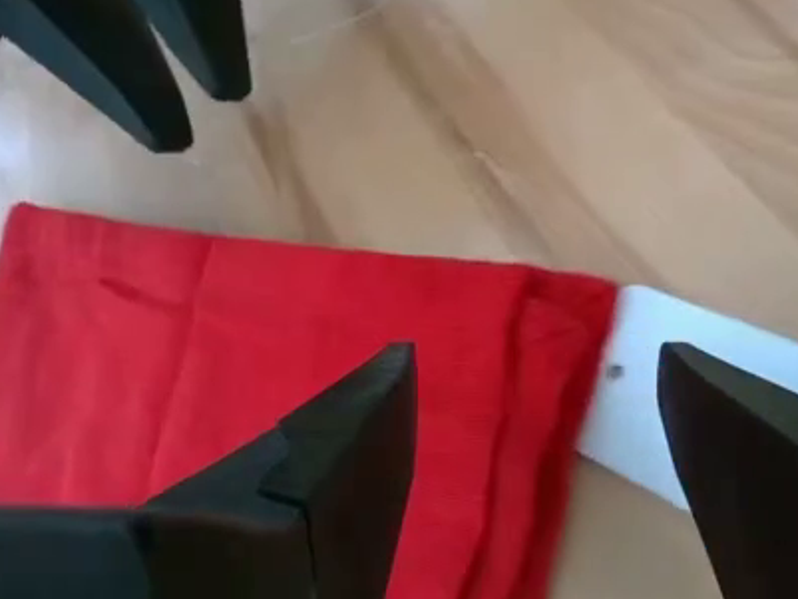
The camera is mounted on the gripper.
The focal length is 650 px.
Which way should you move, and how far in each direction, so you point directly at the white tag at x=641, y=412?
It needs 2 cm right and 1 cm down.
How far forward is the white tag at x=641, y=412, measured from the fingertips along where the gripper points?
1 cm in the pointing direction.
